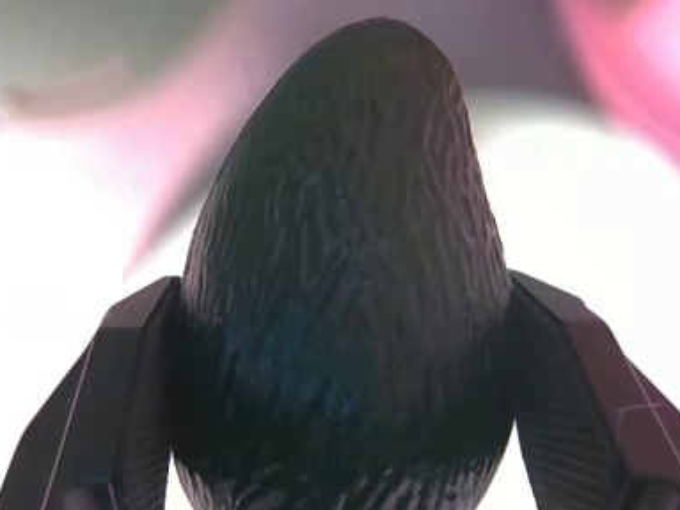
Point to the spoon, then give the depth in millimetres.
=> No spoon in view, so I can't say.
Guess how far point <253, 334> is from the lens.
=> I'd say 92 millimeters.
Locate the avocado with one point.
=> <348, 434>
